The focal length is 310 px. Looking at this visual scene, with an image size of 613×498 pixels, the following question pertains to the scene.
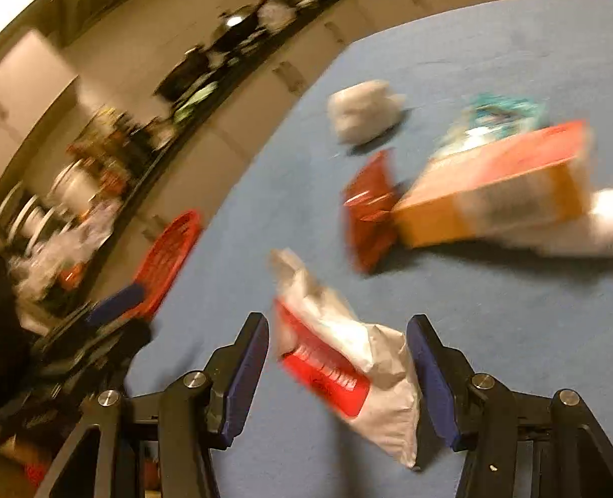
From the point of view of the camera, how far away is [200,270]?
1.106 feet

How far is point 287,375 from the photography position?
0.18 meters

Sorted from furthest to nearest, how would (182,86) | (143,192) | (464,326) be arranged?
1. (182,86)
2. (143,192)
3. (464,326)

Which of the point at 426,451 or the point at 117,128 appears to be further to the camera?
the point at 117,128

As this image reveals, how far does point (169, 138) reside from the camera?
91.6 cm

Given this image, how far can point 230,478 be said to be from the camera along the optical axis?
0.16m

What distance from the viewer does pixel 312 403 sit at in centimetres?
15.9

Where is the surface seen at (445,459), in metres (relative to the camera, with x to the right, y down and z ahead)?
(0.057, 0.092, 0.100)

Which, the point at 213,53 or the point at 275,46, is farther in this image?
the point at 213,53

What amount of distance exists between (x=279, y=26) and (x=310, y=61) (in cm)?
44.6

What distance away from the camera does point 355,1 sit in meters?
1.25

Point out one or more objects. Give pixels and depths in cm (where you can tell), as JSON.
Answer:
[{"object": "red-and-white foil packet", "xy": [355, 360], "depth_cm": 10.5}, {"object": "white crumpled wad", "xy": [363, 109], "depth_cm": 23.4}, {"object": "orange box", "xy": [497, 190]}, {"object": "red mesh basket", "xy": [170, 249]}, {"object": "brown-red wrapper", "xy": [370, 214], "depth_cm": 17.3}]

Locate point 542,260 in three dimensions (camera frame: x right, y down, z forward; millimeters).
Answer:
(115, 7, 118)

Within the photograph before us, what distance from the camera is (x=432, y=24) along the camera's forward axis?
36.0cm

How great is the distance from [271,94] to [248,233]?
3.169 ft

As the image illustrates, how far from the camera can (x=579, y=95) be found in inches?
5.49

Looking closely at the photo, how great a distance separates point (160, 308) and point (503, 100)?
42.2 cm

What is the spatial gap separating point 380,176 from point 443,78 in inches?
6.98
